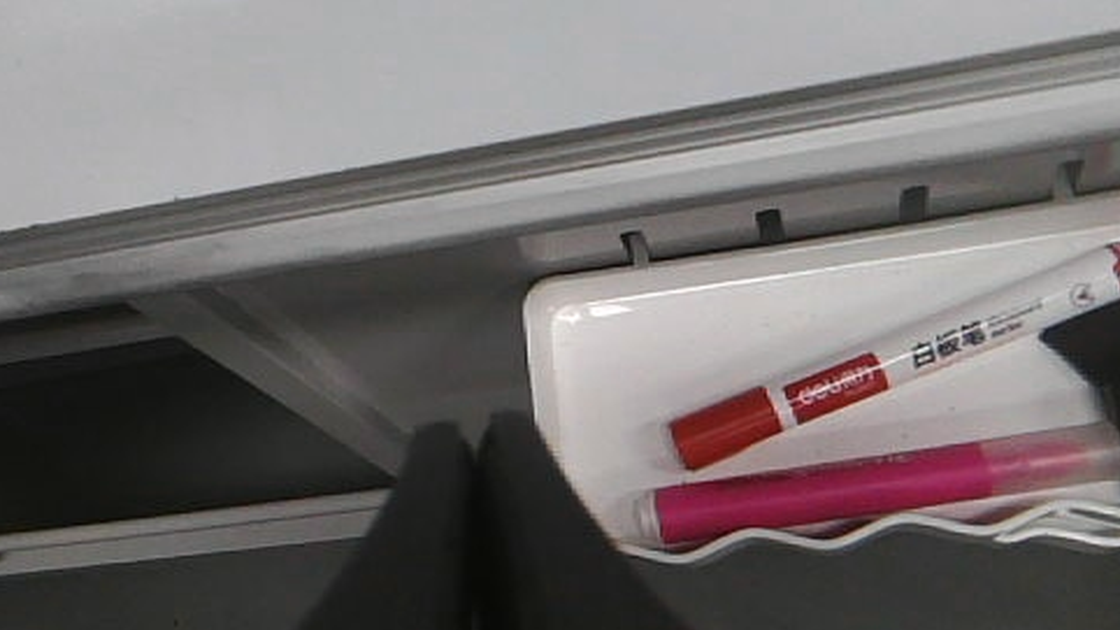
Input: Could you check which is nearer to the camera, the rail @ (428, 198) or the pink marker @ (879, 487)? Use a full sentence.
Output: From the camera's viewpoint, the closer of the rail @ (428, 198) and the pink marker @ (879, 487) is the rail.
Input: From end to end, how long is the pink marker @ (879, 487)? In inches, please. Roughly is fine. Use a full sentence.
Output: The real-world length of the pink marker @ (879, 487) comes to approximately 5 in.
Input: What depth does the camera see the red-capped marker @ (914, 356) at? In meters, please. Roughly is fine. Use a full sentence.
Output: The red-capped marker @ (914, 356) lies at roughly 0.33 m from the camera.
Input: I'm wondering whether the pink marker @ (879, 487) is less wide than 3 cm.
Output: Yes.
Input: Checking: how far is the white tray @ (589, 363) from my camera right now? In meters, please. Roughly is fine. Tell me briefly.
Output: The white tray @ (589, 363) is at a depth of 0.36 m.
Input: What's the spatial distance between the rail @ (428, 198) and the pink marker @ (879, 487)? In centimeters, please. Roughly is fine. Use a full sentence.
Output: From the rail @ (428, 198) to the pink marker @ (879, 487) it is 17 cm.
